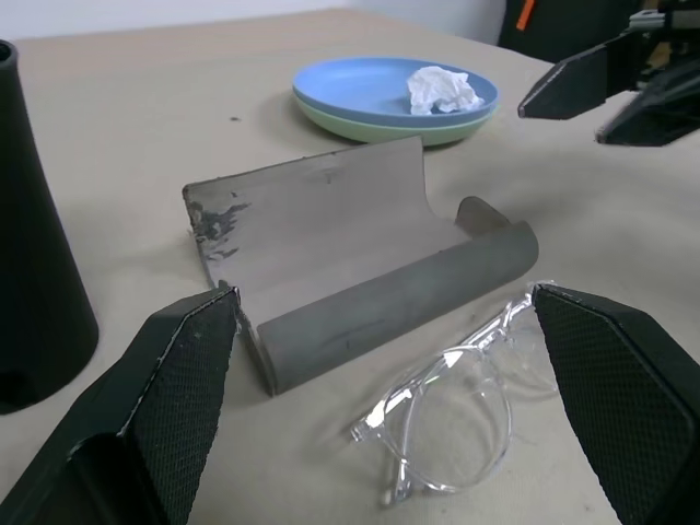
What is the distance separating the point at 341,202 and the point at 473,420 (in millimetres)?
137

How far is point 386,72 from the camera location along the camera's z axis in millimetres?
459

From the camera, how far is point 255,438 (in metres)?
0.16

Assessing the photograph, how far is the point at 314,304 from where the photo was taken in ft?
0.57

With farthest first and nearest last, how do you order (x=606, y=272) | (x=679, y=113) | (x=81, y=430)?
(x=606, y=272)
(x=679, y=113)
(x=81, y=430)

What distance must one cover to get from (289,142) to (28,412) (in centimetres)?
25.8

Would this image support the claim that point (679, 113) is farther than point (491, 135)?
No

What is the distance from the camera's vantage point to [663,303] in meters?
0.23

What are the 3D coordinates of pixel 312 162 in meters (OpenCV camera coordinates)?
(-0.022, -0.054, 0.235)

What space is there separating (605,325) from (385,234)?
0.628 feet

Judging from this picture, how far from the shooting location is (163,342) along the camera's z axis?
0.227 ft

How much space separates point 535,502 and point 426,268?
97 mm

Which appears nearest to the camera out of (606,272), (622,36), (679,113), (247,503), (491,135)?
(247,503)

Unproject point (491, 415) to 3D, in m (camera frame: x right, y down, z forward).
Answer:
(0.055, 0.061, 0.171)

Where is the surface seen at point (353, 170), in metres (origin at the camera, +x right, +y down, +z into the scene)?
(0.000, -0.053, 0.249)

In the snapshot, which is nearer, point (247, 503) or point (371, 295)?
point (247, 503)

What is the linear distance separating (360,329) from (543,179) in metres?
0.23

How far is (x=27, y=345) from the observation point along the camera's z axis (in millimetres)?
149

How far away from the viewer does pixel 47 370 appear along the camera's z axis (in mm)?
159

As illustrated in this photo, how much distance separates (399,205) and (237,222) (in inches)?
4.09

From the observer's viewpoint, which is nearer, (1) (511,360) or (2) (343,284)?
(1) (511,360)

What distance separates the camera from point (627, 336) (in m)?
0.07

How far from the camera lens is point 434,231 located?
0.27 meters
